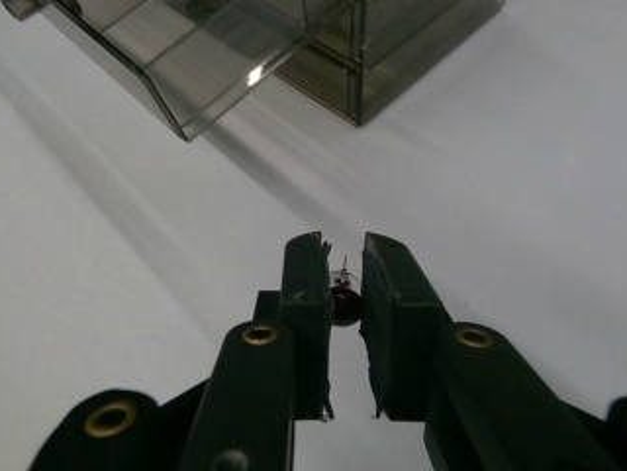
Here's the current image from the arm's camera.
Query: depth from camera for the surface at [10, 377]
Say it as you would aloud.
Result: seventeen centimetres
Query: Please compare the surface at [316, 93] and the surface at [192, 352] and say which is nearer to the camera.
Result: the surface at [192, 352]
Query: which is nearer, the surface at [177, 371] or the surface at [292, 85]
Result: the surface at [177, 371]
